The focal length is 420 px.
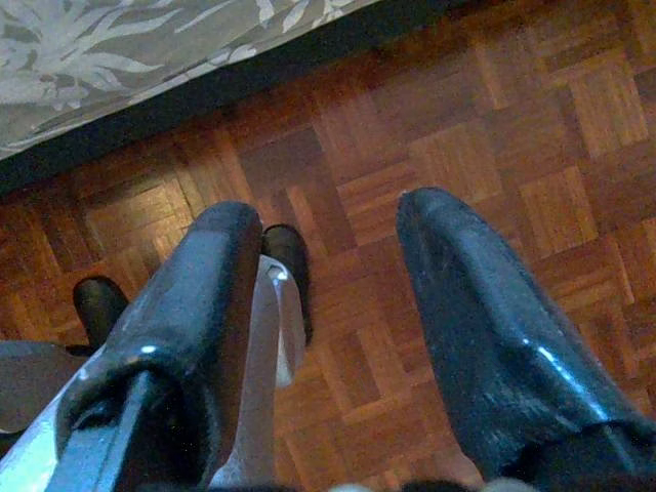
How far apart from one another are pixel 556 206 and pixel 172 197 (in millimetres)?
638

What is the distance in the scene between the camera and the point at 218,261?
0.219ft

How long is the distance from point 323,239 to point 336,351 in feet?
0.635

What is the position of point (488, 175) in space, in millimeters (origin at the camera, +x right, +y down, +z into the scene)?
(270, -110, 675)

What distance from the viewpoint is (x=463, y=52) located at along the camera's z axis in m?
0.650

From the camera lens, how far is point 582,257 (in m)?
0.700

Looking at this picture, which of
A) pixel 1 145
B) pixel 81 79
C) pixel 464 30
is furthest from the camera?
pixel 464 30

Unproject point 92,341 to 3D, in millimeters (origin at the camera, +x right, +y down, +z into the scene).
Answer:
(-378, 162, 664)

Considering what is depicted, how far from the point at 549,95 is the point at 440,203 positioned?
0.718 meters

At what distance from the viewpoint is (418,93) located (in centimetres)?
65.4

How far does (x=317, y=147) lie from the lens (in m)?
0.660

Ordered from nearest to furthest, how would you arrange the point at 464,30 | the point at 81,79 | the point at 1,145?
1. the point at 81,79
2. the point at 1,145
3. the point at 464,30

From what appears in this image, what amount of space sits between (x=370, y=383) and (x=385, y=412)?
61 mm

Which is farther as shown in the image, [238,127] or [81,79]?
[238,127]

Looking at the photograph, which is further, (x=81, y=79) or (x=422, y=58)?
(x=422, y=58)

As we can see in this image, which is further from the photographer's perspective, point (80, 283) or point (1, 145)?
point (80, 283)

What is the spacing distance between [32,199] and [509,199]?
0.775 meters

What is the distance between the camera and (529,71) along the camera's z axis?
659mm

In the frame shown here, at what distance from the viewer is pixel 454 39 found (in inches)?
25.48

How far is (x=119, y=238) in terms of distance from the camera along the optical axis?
661mm

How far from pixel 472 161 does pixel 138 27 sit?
51.5 cm

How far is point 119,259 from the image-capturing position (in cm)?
66.5

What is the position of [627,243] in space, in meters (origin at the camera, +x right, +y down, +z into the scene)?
(0.525, 0.002, 0.701)
